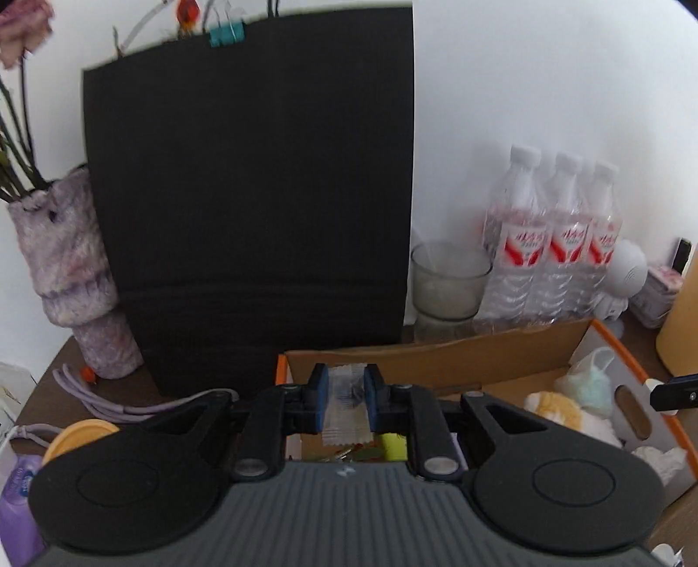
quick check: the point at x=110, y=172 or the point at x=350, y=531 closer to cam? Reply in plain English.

The closer one is the point at x=350, y=531.

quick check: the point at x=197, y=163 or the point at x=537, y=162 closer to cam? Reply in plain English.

The closer one is the point at x=197, y=163.

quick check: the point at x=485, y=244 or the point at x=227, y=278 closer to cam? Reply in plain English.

The closer one is the point at x=227, y=278.

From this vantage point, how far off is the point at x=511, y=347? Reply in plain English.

Roughly 0.28 m.

